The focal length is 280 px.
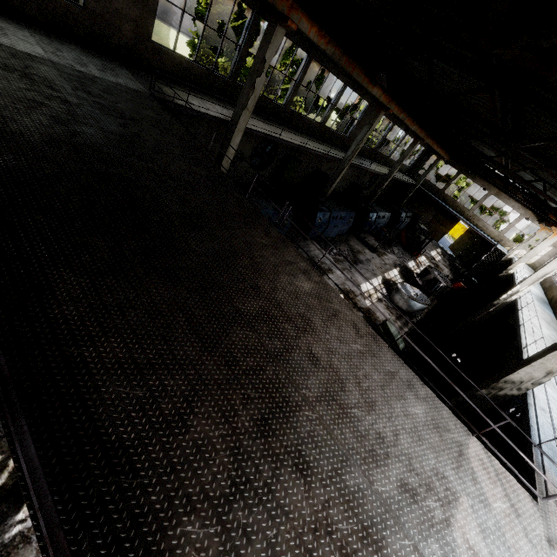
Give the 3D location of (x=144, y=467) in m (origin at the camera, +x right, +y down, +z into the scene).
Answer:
(-1.08, 1.52, 2.23)

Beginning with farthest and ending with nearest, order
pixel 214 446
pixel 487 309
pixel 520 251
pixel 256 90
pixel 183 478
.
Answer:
pixel 520 251
pixel 487 309
pixel 256 90
pixel 214 446
pixel 183 478

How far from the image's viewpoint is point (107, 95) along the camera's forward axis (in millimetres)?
7059

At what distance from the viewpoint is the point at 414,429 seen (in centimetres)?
405

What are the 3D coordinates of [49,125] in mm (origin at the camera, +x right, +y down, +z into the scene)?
(-4024, -2680, 4887)

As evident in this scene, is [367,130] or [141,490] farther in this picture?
[367,130]

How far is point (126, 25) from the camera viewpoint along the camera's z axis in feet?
30.0

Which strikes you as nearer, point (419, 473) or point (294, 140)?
point (419, 473)

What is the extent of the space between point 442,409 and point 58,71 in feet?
35.7

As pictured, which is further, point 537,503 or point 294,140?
point 294,140

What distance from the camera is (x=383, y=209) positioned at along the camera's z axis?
25.3 meters

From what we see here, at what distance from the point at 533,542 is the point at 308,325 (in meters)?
4.02

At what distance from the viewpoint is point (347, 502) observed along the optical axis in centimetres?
283

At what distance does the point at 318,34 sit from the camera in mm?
10391

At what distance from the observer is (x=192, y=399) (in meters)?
2.80

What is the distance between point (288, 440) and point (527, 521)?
12.6ft

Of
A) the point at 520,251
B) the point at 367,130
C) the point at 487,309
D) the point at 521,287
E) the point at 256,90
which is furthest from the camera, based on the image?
the point at 520,251

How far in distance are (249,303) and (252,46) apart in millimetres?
20926

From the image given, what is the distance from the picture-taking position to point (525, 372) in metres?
6.68

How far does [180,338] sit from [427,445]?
373 centimetres

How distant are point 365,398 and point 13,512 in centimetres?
571

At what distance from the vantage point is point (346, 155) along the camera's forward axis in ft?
61.0

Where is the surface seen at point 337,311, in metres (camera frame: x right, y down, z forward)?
(1.11, 0.62, 5.25)
